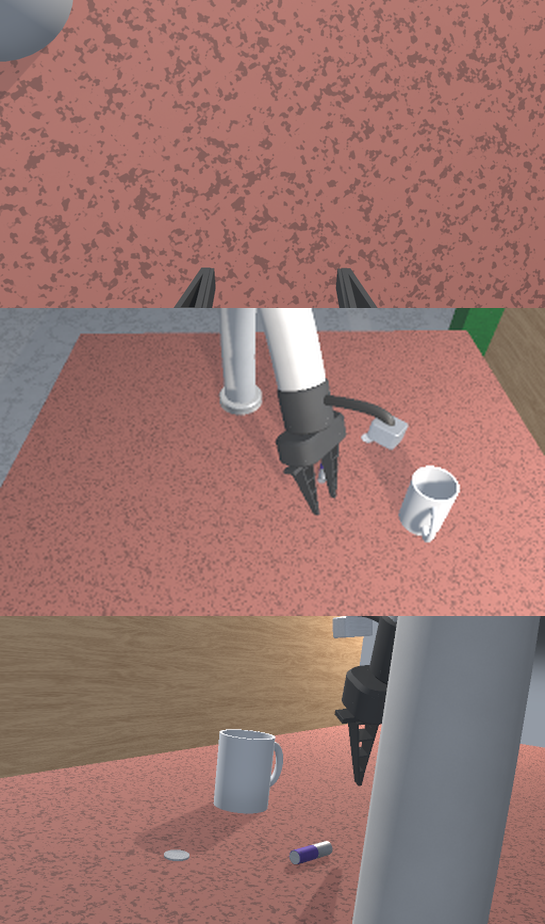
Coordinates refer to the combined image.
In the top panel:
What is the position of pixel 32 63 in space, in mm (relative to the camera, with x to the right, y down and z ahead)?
(-111, -42, 200)

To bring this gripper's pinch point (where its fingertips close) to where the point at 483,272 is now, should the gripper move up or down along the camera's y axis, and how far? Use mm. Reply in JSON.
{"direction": "down", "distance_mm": 21}

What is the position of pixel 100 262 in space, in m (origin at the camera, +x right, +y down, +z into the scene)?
(-0.083, 0.052, 0.209)

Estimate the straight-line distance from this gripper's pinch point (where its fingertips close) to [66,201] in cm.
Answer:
11.3

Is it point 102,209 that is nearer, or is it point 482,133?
point 102,209

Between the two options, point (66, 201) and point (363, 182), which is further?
point (363, 182)

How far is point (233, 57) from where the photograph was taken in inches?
8.45

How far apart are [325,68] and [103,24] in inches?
4.31

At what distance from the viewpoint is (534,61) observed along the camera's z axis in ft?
0.792

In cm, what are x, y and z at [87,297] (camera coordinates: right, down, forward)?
(-8.9, 6.9, 20.9)

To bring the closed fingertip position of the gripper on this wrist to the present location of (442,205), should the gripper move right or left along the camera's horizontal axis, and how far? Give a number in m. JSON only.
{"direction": "right", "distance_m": 0.092}

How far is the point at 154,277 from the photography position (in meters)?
0.214

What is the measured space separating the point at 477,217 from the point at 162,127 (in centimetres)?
17.6

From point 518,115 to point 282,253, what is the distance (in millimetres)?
152

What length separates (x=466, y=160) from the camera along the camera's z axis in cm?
23.8

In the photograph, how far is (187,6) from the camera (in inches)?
8.27

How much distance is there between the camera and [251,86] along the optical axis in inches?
8.54

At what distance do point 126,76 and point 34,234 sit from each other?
0.086m

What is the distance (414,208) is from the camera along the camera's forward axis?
234mm

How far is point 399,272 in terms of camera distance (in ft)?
0.769

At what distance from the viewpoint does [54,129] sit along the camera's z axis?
20.3 centimetres

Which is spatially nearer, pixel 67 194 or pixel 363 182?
pixel 67 194

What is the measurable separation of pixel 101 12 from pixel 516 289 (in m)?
0.265

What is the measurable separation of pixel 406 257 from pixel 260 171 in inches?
3.66

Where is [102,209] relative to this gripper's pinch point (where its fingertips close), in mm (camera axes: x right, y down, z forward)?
(-83, -18, 52)
